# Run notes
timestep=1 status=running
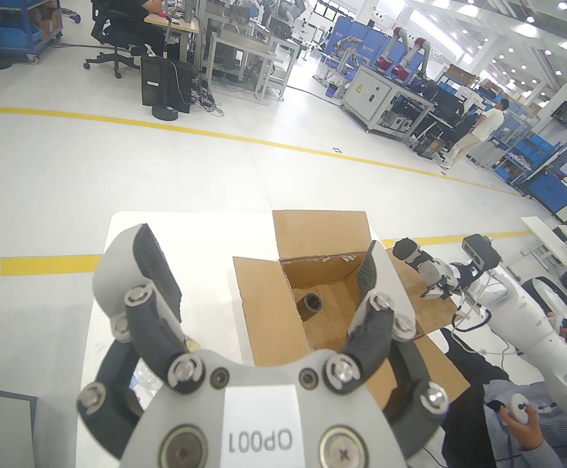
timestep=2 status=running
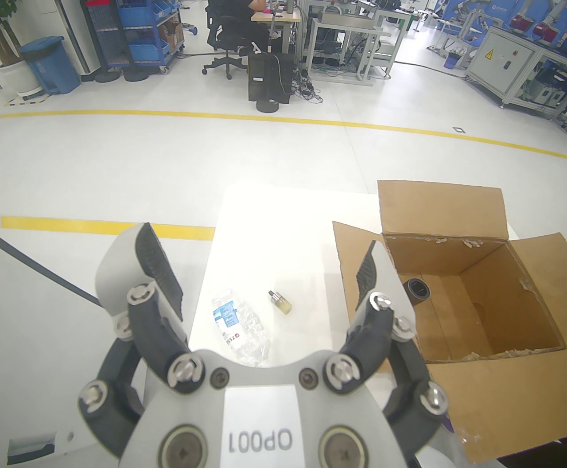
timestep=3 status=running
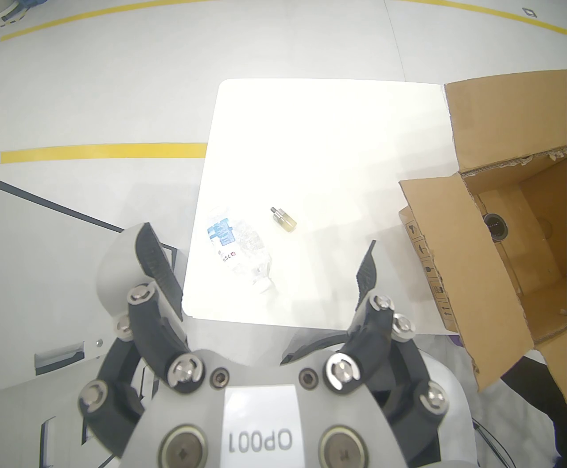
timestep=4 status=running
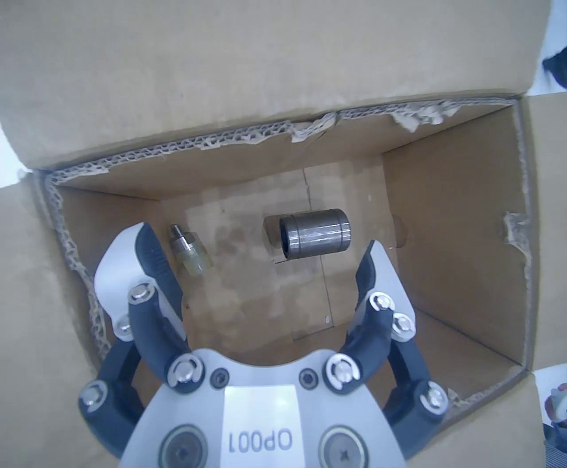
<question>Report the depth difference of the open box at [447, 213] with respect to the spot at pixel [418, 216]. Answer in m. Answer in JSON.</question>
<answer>{"result_m": -0.03}</answer>
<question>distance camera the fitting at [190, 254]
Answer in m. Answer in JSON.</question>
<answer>{"result_m": 0.21}</answer>
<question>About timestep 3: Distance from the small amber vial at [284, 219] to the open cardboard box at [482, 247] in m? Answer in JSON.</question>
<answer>{"result_m": 0.30}</answer>
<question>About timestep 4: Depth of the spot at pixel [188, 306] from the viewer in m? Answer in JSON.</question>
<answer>{"result_m": 0.24}</answer>
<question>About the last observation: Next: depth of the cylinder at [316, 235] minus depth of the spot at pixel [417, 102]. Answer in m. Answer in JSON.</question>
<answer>{"result_m": 0.10}</answer>
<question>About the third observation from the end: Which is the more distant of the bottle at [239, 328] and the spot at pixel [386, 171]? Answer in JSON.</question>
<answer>{"result": "spot at pixel [386, 171]"}</answer>
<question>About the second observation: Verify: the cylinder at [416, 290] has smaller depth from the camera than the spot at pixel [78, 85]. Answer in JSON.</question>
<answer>{"result": true}</answer>
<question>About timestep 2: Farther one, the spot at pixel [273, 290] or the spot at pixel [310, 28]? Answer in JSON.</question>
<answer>{"result": "spot at pixel [310, 28]"}</answer>
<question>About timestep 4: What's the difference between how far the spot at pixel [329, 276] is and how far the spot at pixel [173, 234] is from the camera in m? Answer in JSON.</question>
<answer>{"result_m": 0.05}</answer>
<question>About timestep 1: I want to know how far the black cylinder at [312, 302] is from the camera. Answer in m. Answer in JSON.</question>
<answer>{"result_m": 0.54}</answer>
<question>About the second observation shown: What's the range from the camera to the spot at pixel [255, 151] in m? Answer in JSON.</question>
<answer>{"result_m": 1.86}</answer>
